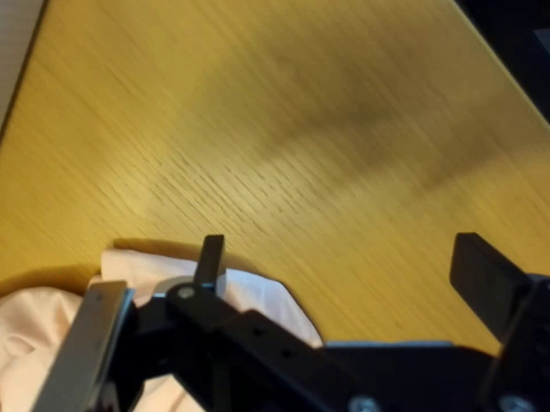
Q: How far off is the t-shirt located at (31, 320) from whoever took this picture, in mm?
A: 249 mm.
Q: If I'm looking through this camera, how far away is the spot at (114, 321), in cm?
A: 10.0 cm.
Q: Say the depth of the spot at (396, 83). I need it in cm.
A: 20.1 cm.
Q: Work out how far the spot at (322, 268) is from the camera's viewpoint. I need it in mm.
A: 239 mm.
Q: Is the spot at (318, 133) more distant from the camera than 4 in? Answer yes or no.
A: Yes.
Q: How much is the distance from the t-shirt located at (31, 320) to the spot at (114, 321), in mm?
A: 188 mm.
